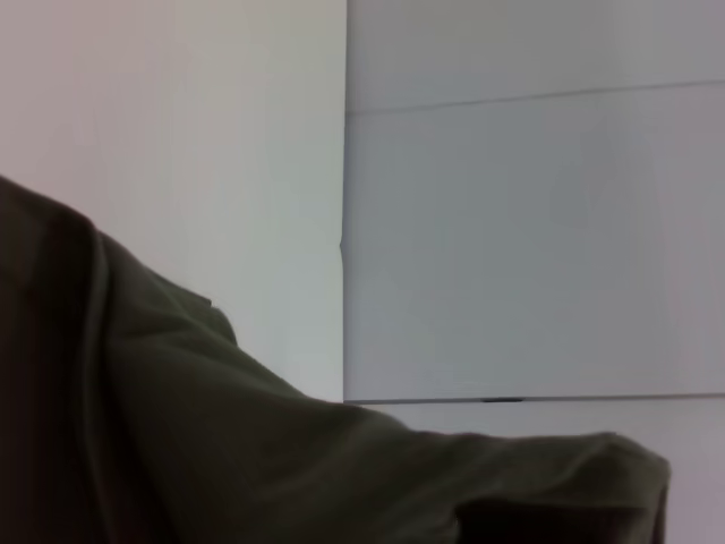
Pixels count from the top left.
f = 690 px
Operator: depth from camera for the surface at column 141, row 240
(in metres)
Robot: 0.30
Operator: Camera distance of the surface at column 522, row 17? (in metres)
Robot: 0.85
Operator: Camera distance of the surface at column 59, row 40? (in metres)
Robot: 0.24
